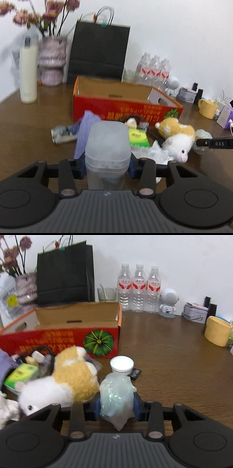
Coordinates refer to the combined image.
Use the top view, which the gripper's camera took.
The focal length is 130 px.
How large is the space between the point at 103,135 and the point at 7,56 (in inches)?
32.23

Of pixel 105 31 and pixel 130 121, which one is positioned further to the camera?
pixel 105 31

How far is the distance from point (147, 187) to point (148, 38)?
76.4cm

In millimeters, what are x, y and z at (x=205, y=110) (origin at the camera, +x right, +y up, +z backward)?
(472, 35, -593)

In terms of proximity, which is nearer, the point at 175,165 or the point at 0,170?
the point at 175,165

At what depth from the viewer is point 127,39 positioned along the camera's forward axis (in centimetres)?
53.2

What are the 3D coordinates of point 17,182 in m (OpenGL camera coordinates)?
(-0.055, -0.037, -0.053)

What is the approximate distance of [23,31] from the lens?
1.587ft

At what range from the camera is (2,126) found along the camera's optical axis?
0.24 metres

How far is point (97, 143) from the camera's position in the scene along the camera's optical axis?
110 millimetres

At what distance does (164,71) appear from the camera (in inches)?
27.61

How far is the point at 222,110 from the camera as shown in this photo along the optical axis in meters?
0.53

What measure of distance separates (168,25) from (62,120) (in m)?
0.76

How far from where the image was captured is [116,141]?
113 mm

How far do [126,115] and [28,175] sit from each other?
0.29 metres

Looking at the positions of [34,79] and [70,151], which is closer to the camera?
[70,151]

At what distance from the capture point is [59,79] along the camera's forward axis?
58.8cm
